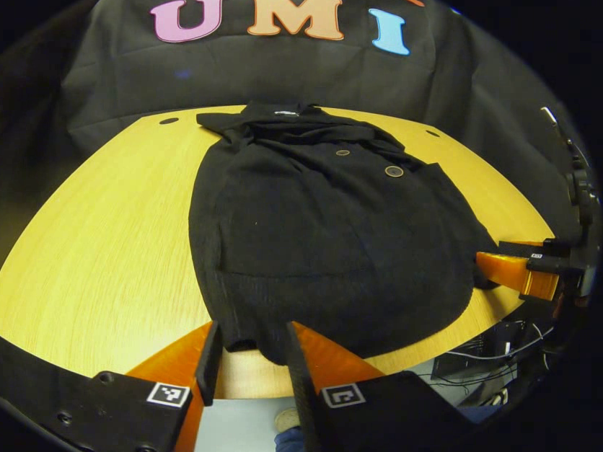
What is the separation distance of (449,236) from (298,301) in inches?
6.39

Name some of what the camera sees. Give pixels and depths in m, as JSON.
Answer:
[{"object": "black coat", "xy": [314, 246], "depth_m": 0.177}, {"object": "yellow wooden table", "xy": [98, 260], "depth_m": 0.138}]

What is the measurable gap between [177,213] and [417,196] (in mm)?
244

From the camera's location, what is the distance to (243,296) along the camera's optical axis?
138 mm

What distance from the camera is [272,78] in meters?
0.63

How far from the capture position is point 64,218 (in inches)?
6.33

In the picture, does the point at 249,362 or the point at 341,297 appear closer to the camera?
the point at 249,362

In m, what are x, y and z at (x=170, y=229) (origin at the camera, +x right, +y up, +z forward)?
(-0.117, -0.003, 0.181)

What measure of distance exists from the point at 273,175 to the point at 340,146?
0.468 feet

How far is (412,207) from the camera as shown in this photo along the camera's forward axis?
211 mm

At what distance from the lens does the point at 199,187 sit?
224mm

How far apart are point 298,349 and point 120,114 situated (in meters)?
0.98

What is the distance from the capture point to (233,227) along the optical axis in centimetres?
18.5

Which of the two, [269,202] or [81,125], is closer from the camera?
[269,202]

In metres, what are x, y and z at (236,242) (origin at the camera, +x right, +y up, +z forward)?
(-0.050, -0.015, 0.173)

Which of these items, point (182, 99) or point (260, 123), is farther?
point (182, 99)

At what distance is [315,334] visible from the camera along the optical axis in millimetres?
115

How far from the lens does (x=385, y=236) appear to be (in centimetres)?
18.9
